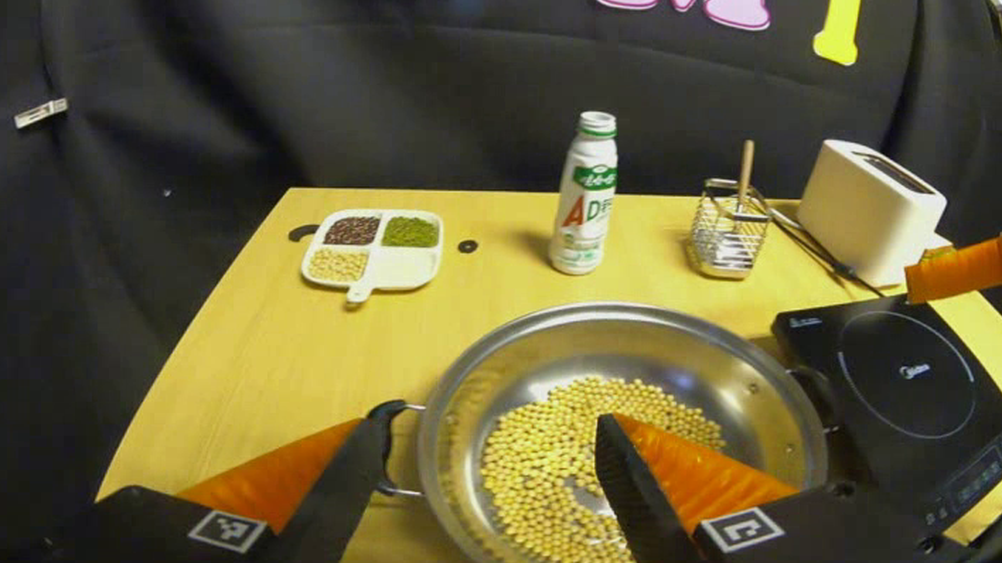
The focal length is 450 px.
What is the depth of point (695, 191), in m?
0.82
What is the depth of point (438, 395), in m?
0.28
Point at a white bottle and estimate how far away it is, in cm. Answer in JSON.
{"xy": [586, 183], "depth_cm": 45.3}
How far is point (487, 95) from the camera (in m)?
0.68
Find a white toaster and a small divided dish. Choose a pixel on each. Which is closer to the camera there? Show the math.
White toaster: at (869, 211), depth ≈ 44.6 cm
Small divided dish: at (360, 256), depth ≈ 49.7 cm
Depths: 44.6 < 49.7
Answer: white toaster
